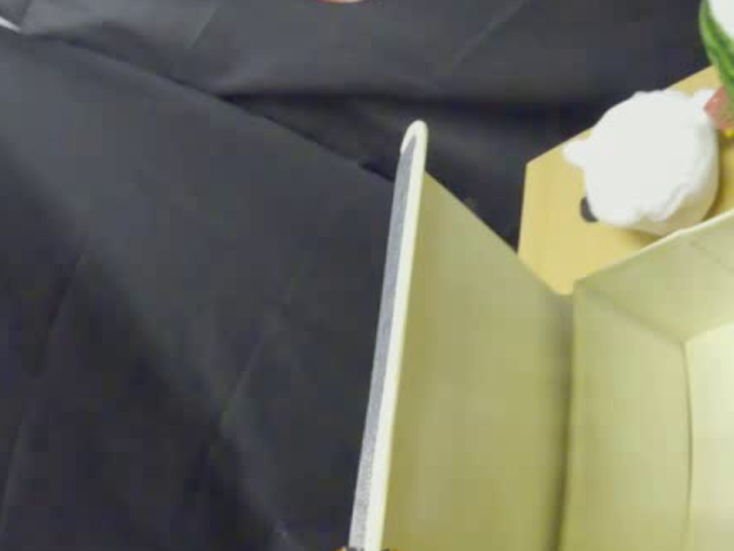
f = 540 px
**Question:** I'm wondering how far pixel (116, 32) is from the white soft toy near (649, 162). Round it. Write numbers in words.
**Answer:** thirty-five inches

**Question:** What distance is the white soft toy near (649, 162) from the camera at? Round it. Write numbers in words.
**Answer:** eighteen inches

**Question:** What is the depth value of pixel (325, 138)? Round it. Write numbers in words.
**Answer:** thirty-nine inches

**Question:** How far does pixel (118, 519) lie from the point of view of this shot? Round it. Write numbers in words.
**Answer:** thirty inches

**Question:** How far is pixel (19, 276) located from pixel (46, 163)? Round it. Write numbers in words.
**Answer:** nine inches

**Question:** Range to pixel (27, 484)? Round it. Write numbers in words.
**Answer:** twenty-eight inches

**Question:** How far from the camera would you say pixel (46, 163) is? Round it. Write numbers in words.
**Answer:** thirty-two inches

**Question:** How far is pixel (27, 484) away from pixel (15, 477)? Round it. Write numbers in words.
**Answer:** one inch

